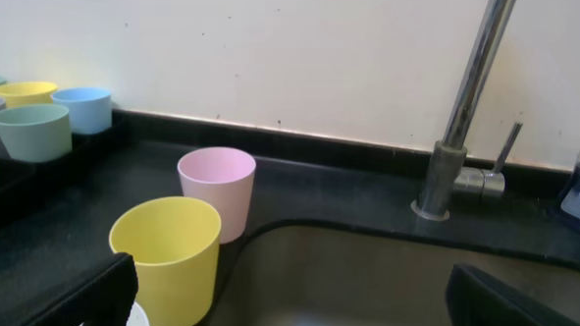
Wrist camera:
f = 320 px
**Question:** To grab the pink cup, should the operator jog the gripper to the right or left, as seen in the camera image?
1. left 2. right
**Answer:** 1

**Question:** The faucet should sit in the middle of the final image. Adding canvas is not allowed, only trimming: which side, left or right?
1. left 2. right
**Answer:** 1

**Question:** If the pink cup drifted to the left in the image, would it gain clearance from the faucet?
1. no 2. yes
**Answer:** 2

